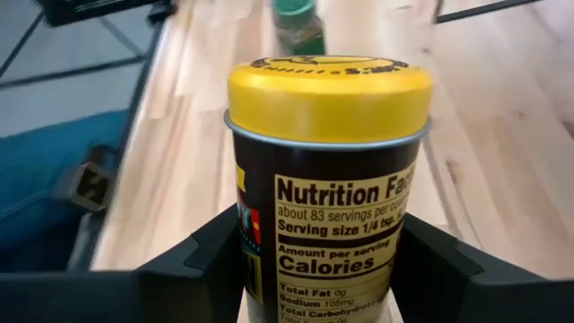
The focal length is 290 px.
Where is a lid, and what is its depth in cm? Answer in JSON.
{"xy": [314, 99], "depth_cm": 5.1}
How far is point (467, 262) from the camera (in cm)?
6.3
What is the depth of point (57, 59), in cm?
198.0
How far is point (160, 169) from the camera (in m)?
0.361
